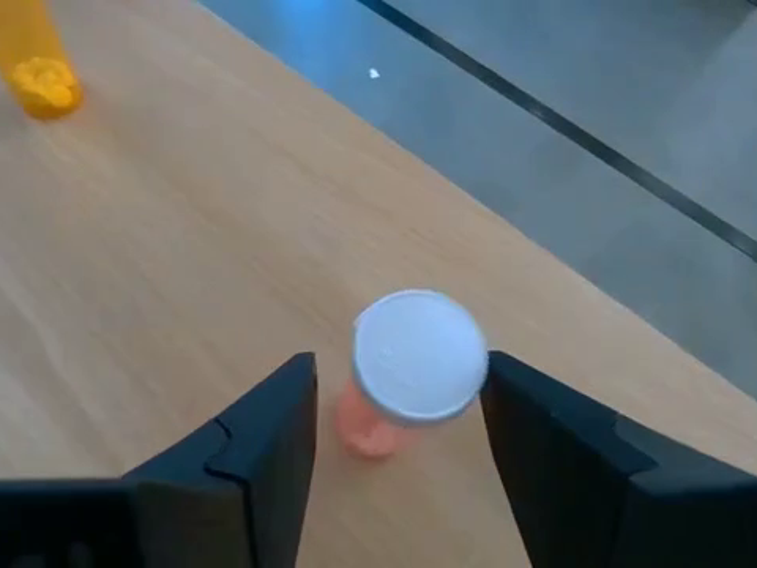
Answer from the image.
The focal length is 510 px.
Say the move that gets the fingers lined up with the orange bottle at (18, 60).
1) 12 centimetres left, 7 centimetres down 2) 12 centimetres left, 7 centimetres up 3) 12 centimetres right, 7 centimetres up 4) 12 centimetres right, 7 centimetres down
2)
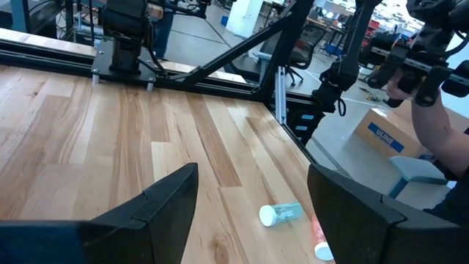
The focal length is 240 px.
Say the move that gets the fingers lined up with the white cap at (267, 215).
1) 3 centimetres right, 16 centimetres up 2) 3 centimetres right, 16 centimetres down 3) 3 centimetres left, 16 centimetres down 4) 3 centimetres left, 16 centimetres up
2)
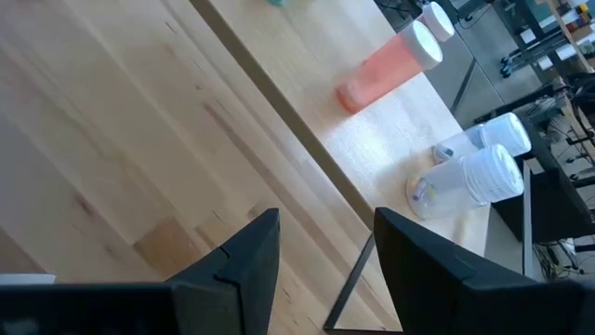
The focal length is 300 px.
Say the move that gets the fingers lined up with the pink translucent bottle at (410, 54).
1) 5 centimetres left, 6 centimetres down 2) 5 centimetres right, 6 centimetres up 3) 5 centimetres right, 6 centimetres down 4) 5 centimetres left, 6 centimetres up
2)
